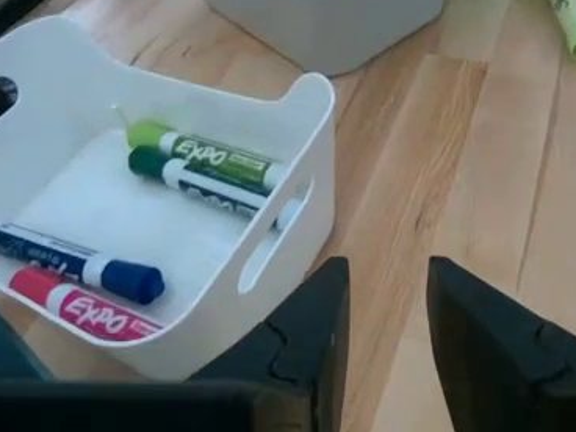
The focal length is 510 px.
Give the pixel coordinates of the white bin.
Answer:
(296, 205)

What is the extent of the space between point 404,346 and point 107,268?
0.142 metres

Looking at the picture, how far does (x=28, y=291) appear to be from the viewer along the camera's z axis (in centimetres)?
25.0

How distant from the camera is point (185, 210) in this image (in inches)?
11.34

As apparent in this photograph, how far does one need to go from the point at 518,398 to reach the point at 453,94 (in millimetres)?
277

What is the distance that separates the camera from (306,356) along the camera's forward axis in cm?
6.6

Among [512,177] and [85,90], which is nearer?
[512,177]

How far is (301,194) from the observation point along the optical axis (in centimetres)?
24.1

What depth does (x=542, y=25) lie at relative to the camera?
333 millimetres

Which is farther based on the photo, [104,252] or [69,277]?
[104,252]

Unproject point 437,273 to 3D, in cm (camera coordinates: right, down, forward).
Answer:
(2.9, 1.1, 9.7)

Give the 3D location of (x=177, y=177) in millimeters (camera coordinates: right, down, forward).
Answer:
(-59, -21, 285)

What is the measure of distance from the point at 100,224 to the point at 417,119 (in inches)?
7.58

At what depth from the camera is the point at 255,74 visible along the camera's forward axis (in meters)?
0.358

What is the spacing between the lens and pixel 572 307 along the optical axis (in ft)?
0.702

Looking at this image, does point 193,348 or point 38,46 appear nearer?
point 193,348

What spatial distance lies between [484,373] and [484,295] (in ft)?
0.050

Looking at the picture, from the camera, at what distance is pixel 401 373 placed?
214 mm
